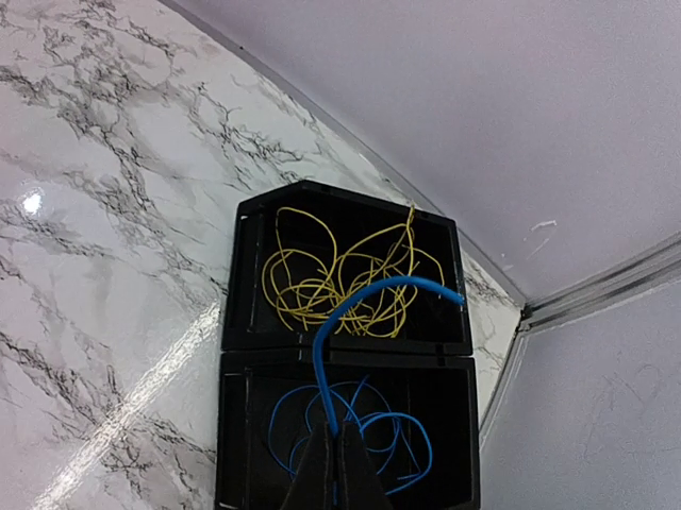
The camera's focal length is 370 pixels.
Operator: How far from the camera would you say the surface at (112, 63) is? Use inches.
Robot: I'd say 13.0 inches.
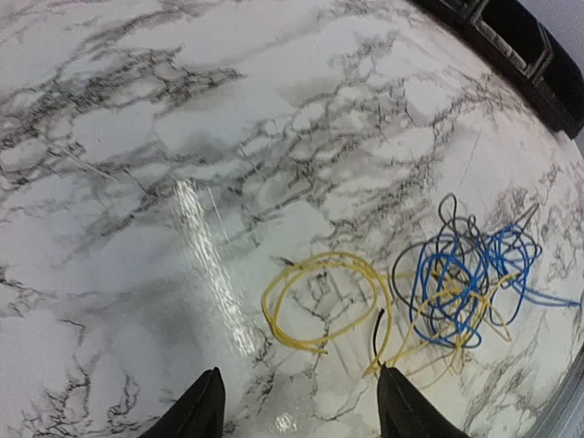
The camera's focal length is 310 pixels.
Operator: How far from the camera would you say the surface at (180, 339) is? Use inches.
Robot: I'd say 5.7 inches.
